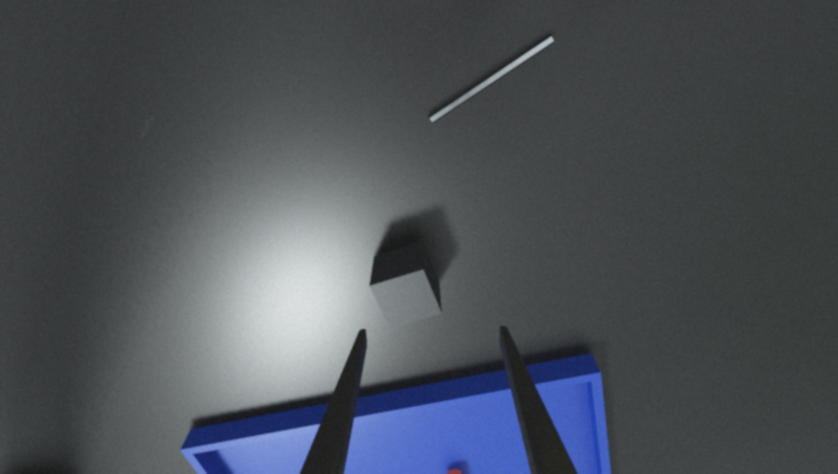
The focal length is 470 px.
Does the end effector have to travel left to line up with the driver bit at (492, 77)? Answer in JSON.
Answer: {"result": false}
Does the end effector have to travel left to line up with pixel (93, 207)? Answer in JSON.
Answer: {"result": true}
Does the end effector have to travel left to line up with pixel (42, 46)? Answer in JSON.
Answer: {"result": true}
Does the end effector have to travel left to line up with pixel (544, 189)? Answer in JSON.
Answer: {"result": false}
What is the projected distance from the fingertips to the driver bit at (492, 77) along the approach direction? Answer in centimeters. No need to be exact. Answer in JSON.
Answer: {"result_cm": 10}
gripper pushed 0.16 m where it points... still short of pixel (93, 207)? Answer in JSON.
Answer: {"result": false}
